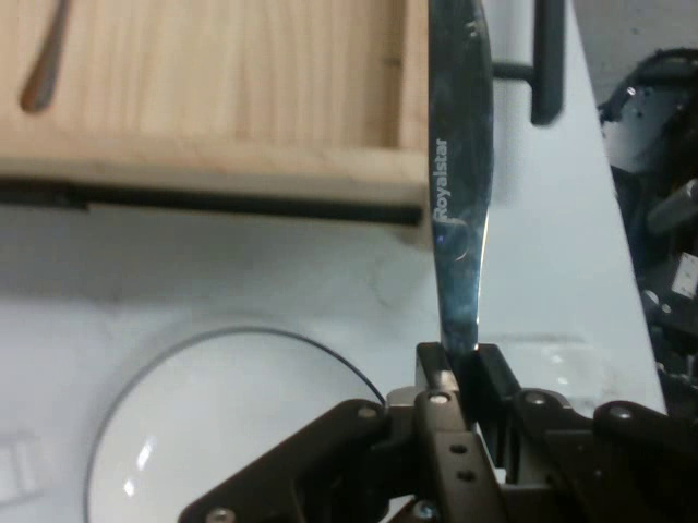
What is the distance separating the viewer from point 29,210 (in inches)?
16.32

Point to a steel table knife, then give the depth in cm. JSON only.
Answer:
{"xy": [458, 185], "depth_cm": 17.2}

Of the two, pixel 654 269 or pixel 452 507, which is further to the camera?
pixel 654 269

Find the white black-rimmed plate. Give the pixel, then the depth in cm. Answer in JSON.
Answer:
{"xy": [219, 436], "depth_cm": 37.7}

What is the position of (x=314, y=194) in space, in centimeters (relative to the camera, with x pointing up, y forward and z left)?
(3.3, 32.2, 1.7)

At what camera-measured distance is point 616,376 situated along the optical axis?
0.377 metres

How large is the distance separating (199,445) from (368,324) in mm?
118

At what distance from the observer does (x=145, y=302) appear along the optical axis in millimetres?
399

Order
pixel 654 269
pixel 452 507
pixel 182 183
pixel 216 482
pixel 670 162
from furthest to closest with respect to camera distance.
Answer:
1. pixel 670 162
2. pixel 654 269
3. pixel 216 482
4. pixel 182 183
5. pixel 452 507

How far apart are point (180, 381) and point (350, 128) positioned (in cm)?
18.4

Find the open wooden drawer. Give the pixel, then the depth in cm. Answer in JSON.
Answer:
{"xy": [219, 163], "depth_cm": 29.7}

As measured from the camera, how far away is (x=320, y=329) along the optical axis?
0.390 meters

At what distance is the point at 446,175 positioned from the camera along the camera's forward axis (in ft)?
0.565

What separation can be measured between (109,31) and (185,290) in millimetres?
178

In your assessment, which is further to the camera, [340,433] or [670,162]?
[670,162]

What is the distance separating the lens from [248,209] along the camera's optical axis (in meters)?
0.351

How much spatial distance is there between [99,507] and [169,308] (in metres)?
0.114

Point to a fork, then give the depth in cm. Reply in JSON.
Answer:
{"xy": [44, 65], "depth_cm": 43.2}

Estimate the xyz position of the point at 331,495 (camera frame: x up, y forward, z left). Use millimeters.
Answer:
(-43, 120, 3)

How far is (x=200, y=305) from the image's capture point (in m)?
0.397

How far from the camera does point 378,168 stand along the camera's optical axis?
292 mm
